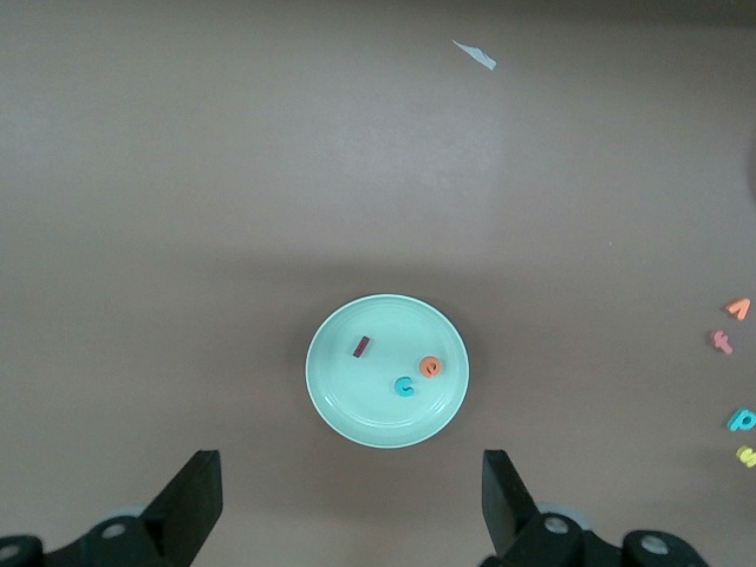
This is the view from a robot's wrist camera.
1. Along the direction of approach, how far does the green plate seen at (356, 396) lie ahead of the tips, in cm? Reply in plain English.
Something like 41.0 centimetres.
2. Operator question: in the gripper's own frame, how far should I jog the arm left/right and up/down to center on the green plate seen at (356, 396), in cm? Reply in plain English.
Go 2.3 centimetres left and 11.1 centimetres down.
